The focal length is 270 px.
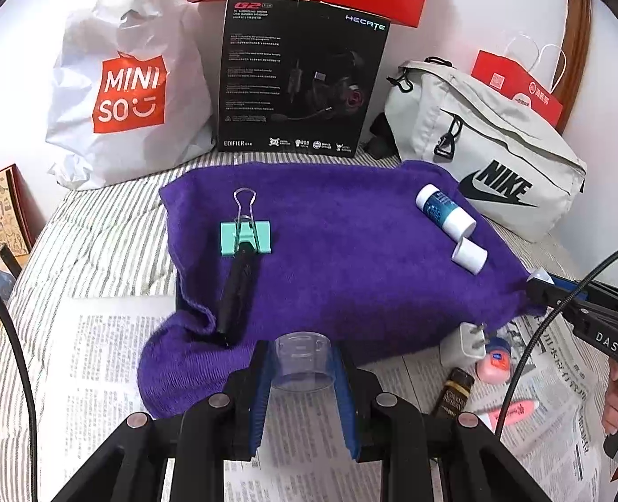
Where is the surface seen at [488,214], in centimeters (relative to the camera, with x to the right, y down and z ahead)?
(28.1, -6.4, 36.1)

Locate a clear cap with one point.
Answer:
[301, 362]

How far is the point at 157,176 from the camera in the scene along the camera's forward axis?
0.305 meters

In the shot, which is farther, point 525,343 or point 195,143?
point 195,143

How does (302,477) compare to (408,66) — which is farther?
(408,66)

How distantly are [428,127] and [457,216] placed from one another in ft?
0.477

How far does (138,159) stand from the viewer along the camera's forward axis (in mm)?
269

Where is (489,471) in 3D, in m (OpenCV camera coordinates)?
(0.050, 0.057, 0.042)

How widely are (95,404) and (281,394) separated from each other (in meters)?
0.127

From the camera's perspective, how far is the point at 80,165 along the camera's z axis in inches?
9.44

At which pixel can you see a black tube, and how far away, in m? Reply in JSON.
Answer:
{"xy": [237, 299], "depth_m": 0.172}

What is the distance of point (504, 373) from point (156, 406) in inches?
9.85

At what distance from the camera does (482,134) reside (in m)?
0.307

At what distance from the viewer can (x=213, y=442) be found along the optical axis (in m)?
0.055

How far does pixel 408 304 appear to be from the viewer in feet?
0.703

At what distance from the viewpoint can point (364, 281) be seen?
0.735 ft

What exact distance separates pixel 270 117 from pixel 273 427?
35.6 cm

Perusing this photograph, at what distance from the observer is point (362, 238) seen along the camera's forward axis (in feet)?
0.867
